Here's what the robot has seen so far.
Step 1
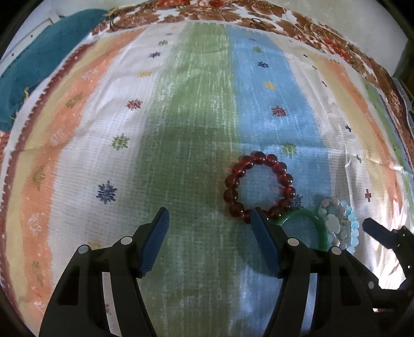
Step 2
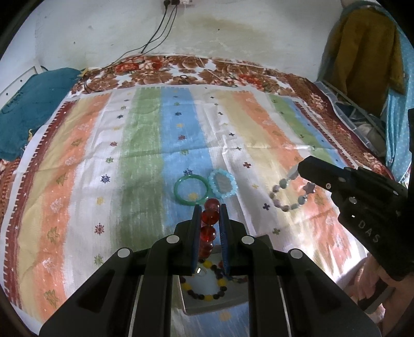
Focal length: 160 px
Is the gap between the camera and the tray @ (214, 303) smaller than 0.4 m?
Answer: yep
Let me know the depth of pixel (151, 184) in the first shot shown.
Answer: roughly 0.139 m
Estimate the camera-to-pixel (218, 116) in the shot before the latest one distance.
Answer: roughly 0.172 m
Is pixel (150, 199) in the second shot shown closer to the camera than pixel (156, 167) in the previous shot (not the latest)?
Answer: nope
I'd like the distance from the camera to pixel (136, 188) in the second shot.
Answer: roughly 0.296 m
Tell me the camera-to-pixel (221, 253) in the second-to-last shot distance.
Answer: roughly 0.122 m
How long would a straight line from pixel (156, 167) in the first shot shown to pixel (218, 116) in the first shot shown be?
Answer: roughly 0.088 m
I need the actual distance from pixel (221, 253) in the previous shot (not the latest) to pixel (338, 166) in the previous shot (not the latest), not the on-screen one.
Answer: roughly 0.177 m
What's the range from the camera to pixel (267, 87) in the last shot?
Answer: roughly 0.761 m
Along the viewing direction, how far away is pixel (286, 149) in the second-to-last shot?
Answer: roughly 0.161 m
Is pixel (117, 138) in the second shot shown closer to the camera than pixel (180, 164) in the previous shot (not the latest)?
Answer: nope
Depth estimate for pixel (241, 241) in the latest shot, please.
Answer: roughly 0.073 m
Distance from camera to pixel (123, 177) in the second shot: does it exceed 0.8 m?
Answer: nope
